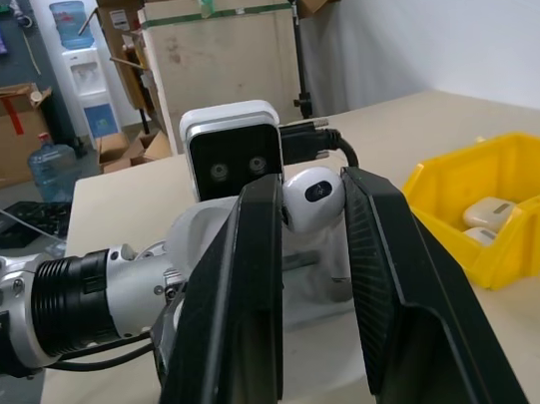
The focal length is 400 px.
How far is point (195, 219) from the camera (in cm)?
17.7
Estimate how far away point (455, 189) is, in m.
0.414
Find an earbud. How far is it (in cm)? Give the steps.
Pixel: (314, 194)
Edges: (312, 168), (315, 231)
Size in pixels = √((315 − 312)² + (231 − 168)²) = 63 px
Actual size ≈ 1.6 cm
Distance = focal length × actual size / size in pixels = 400 × 1.6 / 63 = 10.2 cm
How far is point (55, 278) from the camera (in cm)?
22.2
